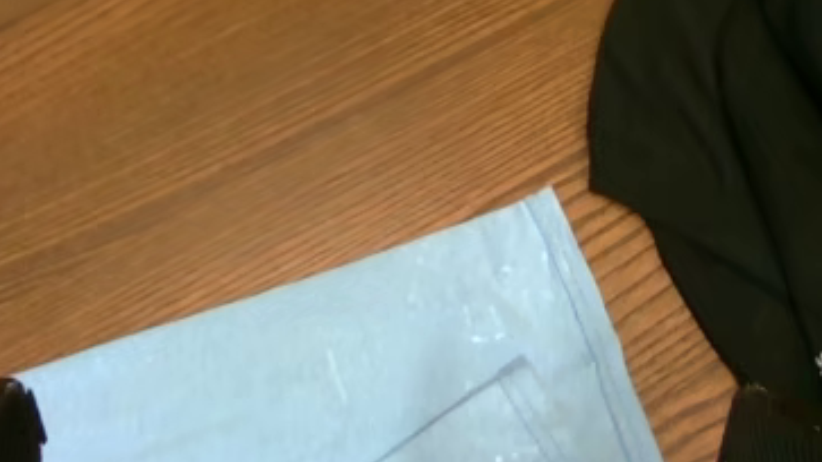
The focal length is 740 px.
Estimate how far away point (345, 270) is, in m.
0.367
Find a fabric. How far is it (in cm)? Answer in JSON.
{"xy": [383, 413], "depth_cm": 33.6}
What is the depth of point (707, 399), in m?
0.323
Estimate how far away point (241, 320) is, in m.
0.362
